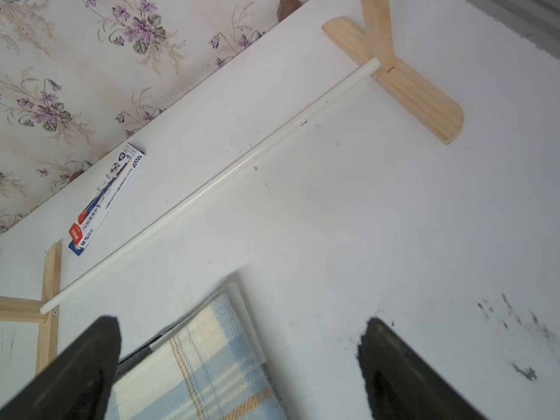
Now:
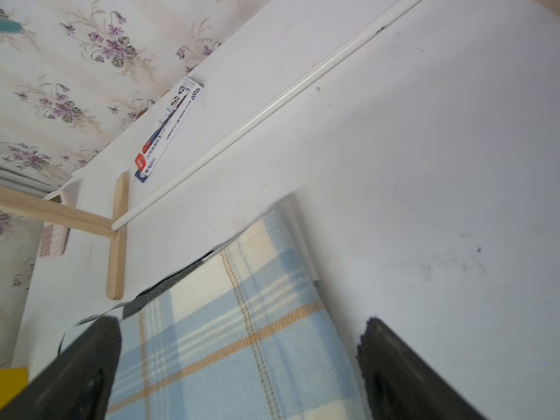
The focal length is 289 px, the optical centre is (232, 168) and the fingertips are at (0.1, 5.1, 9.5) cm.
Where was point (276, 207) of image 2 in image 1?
[224, 290]
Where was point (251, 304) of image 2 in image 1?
[203, 397]
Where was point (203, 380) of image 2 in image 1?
out of view
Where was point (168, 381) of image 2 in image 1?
out of view
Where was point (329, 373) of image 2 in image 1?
out of view
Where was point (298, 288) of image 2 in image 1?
[248, 376]
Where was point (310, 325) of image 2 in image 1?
[262, 415]
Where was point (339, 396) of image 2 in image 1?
out of view
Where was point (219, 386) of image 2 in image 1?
out of view
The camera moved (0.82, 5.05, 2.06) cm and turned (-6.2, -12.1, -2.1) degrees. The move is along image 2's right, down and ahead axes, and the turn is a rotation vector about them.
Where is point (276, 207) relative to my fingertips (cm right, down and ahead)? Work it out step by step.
In image 1: (224, 290)
Lens distortion: small, but non-square pixels can throw off triangulation
Depth ≈ 29.5 cm
Right of the camera ≈ 4.5 cm
Down from the camera ≈ 3.7 cm
From the fingertips = (right, down, depth) − fingertips = (4.5, 3.7, 29.5) − (0.1, 5.1, 9.5) = (4.4, -1.4, 20.0) cm
Would closing now pinch that exact spot? no
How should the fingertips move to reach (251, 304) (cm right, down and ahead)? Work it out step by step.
In image 1: (203, 397)
Lens distortion: small, but non-square pixels can throw off triangulation
Depth ≈ 26.7 cm
Right of the camera ≈ 1.7 cm
Down from the camera ≈ 11.8 cm
From the fingertips = (right, down, depth) − fingertips = (1.7, 11.8, 26.7) − (0.1, 5.1, 9.5) = (1.6, 6.7, 17.2) cm
Would closing now pinch that exact spot? no
